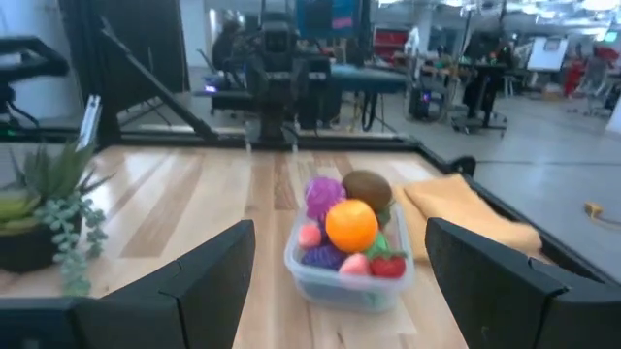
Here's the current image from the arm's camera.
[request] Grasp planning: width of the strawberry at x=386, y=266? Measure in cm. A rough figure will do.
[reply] 2 cm.
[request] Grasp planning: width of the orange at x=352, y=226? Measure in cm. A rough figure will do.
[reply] 5 cm.
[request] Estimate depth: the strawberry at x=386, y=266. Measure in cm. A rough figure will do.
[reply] 28 cm.
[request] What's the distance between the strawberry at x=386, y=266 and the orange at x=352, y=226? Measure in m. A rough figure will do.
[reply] 0.05 m.
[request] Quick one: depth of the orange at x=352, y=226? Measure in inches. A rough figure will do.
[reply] 12 in.
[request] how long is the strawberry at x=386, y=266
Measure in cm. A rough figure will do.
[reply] 3 cm.
